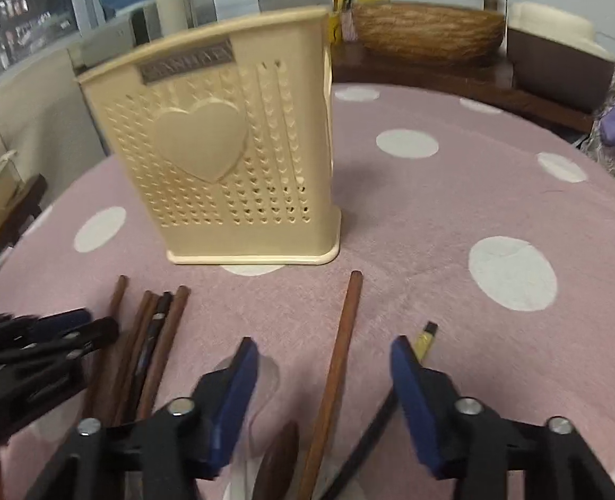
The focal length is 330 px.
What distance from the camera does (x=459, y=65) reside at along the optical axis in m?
0.590

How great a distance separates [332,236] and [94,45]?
0.934 m

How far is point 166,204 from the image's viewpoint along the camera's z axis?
7.80 inches

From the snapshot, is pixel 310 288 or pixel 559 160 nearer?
pixel 310 288

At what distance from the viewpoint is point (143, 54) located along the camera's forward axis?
0.124 meters

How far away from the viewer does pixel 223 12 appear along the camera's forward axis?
726 millimetres

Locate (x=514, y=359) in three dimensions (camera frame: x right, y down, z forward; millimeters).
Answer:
(116, 61, 149)

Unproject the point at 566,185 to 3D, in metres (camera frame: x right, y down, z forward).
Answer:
(0.266, -0.070, 0.254)

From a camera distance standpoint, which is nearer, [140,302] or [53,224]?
[140,302]

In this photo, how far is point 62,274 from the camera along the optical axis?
0.840 ft

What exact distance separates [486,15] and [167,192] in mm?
705

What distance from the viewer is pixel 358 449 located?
0.427ft

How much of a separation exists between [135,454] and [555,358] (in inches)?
8.10

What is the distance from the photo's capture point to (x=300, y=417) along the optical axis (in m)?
0.148

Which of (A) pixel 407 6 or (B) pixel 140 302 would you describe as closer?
(B) pixel 140 302

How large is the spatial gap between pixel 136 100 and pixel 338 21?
951 millimetres

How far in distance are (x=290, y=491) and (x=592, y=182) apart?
1.315ft

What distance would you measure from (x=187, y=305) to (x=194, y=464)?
6.25 inches

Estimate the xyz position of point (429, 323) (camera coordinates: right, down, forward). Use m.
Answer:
(0.069, 0.041, 0.173)

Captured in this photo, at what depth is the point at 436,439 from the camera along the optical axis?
0.065m

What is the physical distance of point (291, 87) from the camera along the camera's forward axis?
0.136m

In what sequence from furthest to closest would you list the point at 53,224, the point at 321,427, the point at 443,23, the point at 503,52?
the point at 503,52 > the point at 443,23 > the point at 53,224 > the point at 321,427

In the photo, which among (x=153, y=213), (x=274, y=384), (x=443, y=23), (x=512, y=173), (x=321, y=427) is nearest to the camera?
(x=321, y=427)
